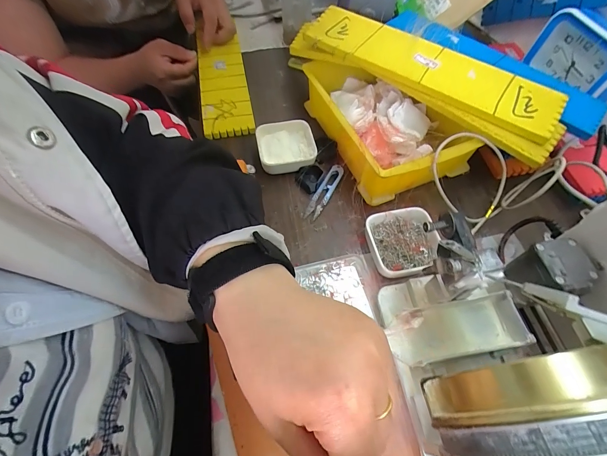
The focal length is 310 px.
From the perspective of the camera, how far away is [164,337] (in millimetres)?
368

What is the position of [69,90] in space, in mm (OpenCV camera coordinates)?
(-169, -99, 222)

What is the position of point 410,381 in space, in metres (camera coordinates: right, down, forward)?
(0.104, 0.150, 0.301)

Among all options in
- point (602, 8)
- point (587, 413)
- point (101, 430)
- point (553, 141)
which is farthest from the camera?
point (602, 8)

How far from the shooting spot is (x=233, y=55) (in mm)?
592

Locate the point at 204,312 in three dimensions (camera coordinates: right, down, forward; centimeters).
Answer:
(-6.1, 5.2, 18.9)

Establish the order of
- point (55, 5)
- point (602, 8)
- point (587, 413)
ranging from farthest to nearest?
point (55, 5) → point (602, 8) → point (587, 413)

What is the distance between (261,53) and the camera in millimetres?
625

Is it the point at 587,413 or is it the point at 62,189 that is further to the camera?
the point at 62,189

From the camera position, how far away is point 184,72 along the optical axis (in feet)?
1.900

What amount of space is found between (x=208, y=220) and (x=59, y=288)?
0.358 feet

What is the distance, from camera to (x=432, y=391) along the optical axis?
19.6 centimetres

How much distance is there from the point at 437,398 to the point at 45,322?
250 mm

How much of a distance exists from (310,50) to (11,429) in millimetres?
519

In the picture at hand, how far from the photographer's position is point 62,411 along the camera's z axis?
7.69 inches

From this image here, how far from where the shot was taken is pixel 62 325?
0.664 ft

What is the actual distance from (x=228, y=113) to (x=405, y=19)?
0.331m

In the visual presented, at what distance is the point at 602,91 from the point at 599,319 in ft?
1.429

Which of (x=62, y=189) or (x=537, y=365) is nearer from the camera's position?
(x=537, y=365)

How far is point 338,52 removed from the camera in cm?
45.1

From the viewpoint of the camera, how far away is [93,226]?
216 mm

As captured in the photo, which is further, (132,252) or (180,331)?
(180,331)

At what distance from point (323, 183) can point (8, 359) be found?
35.7 centimetres
